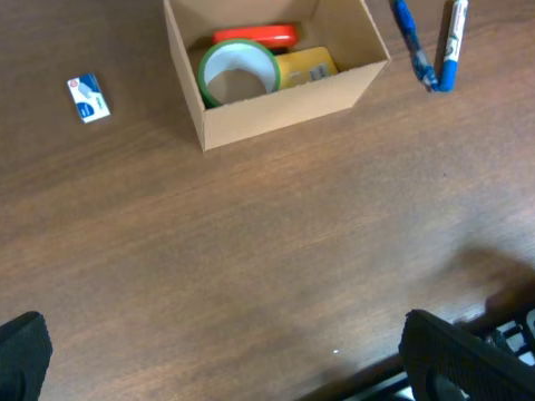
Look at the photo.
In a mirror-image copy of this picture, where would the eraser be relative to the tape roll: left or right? right
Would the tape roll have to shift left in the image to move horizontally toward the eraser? yes
